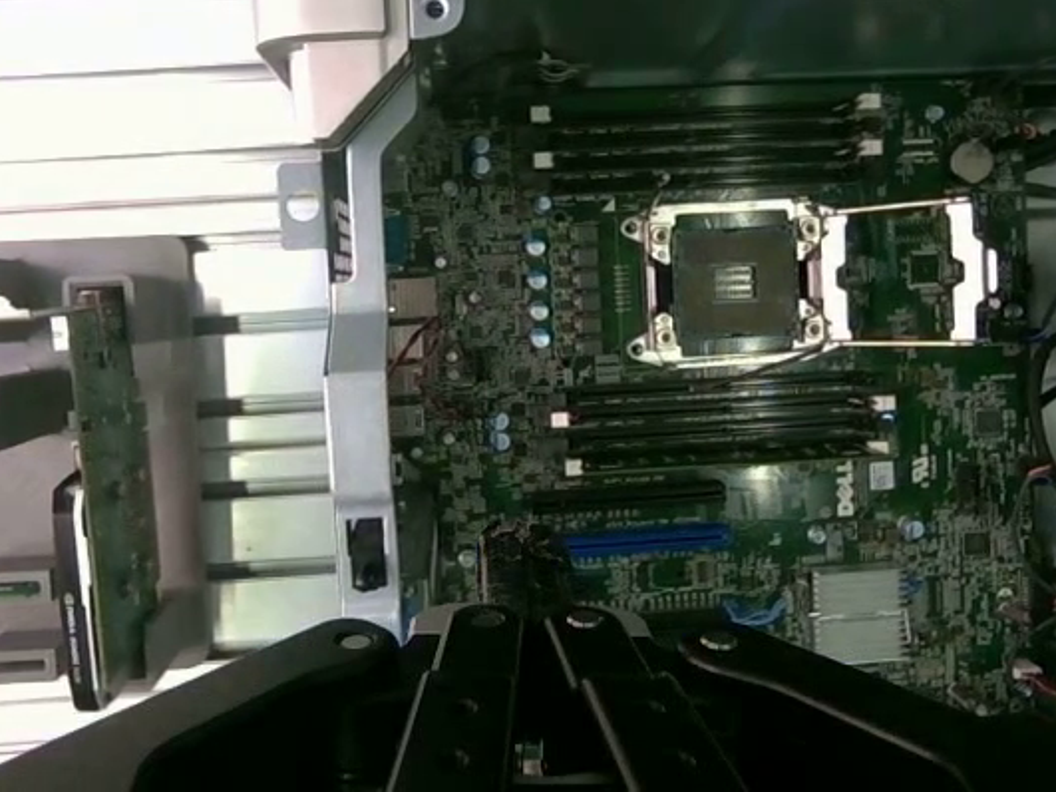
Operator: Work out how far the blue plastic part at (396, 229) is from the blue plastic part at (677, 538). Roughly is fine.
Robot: 8 inches
